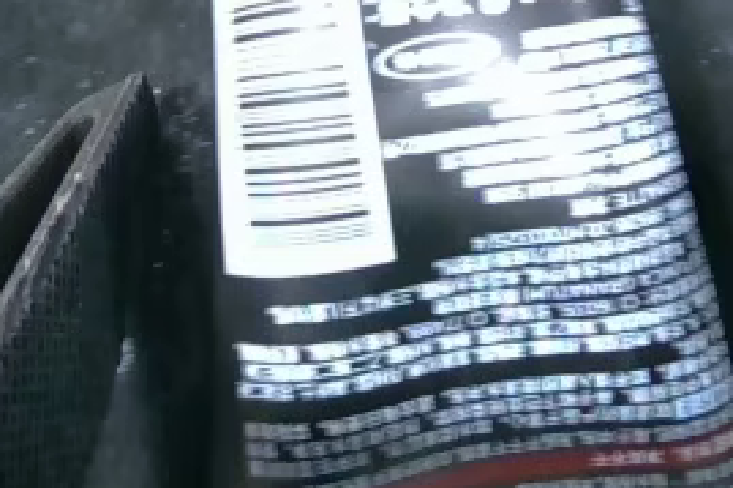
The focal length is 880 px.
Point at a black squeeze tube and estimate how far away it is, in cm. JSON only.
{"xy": [489, 434], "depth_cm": 9.9}
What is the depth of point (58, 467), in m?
0.086
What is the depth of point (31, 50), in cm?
13.0
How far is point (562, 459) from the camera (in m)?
0.100
